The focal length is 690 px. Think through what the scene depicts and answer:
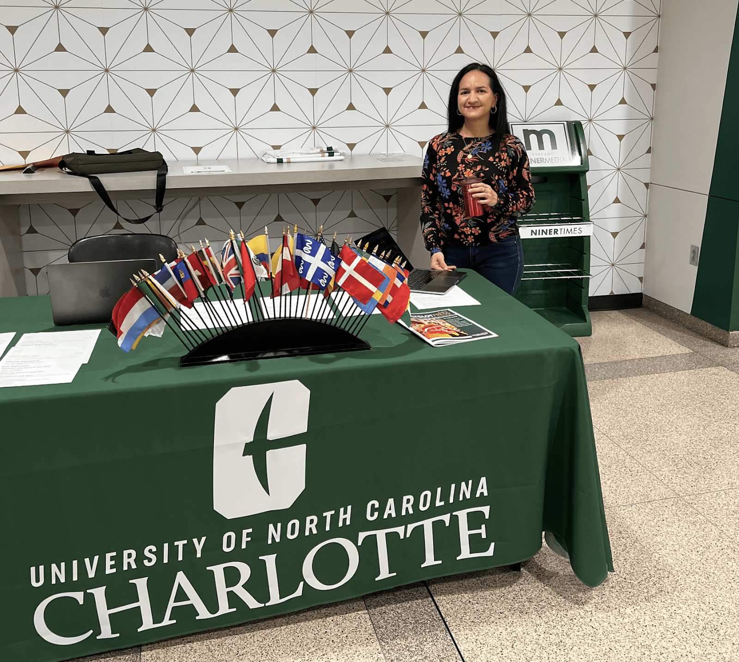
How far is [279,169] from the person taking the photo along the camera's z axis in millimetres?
3629

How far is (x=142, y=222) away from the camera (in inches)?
140

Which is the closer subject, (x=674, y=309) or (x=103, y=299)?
(x=103, y=299)

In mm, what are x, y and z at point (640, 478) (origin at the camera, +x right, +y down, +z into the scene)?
(1088, 592, 2781)

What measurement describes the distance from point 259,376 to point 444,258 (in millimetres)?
1561

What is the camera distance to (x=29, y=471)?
5.36 feet

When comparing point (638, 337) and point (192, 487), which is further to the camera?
point (638, 337)

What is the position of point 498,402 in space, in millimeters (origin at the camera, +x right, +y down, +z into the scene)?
(352, 196, 1893)

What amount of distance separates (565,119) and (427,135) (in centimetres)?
93

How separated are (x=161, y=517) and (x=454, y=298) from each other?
1.16m

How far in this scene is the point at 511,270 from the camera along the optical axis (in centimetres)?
307

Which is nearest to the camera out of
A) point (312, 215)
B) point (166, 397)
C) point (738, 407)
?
point (166, 397)

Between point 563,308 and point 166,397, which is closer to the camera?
point 166,397

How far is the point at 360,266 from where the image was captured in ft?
5.93

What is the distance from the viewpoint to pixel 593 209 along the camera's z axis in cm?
477

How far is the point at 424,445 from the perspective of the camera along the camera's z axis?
6.20 ft

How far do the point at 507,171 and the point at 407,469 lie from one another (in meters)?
1.56

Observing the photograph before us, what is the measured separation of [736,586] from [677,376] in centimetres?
183

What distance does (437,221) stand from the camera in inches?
121

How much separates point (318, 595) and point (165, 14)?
3.27m

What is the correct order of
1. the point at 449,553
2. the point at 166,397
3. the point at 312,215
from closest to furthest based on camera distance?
the point at 166,397 → the point at 449,553 → the point at 312,215

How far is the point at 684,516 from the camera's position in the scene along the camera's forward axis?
2.51 meters

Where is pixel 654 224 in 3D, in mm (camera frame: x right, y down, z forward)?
(1974, -737, 4801)
